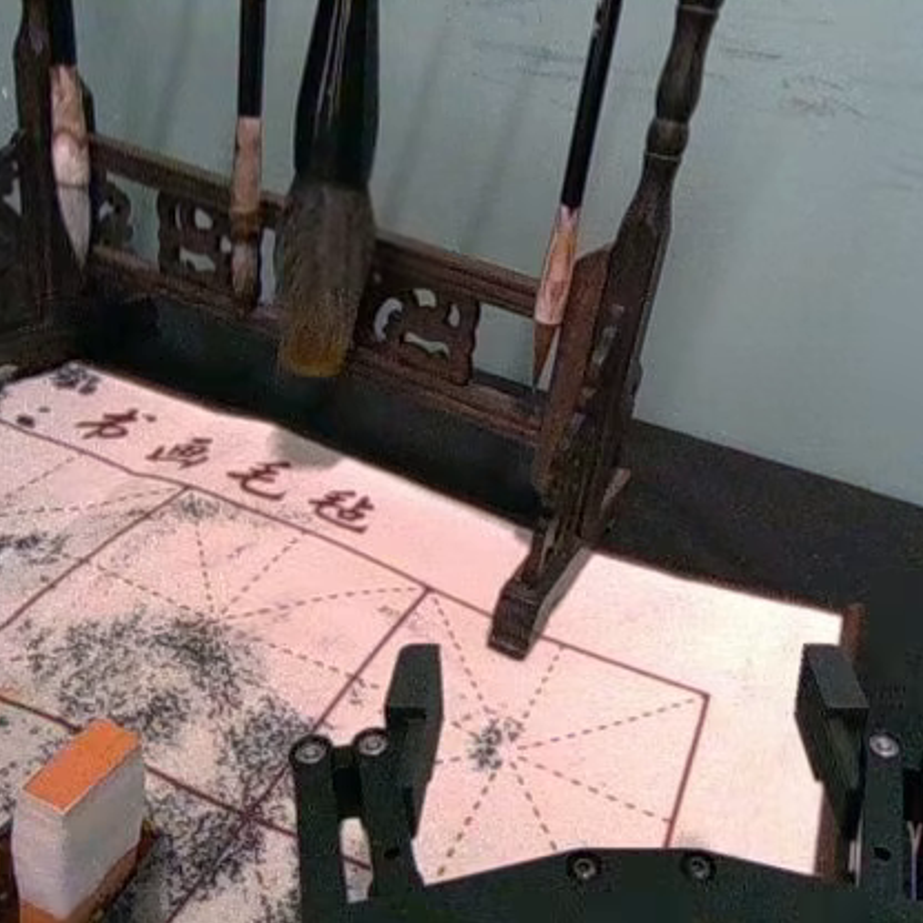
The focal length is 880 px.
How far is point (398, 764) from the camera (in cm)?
13.6
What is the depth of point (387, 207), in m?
0.437
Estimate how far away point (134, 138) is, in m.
0.468
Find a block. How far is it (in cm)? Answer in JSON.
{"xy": [83, 830], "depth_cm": 16.1}
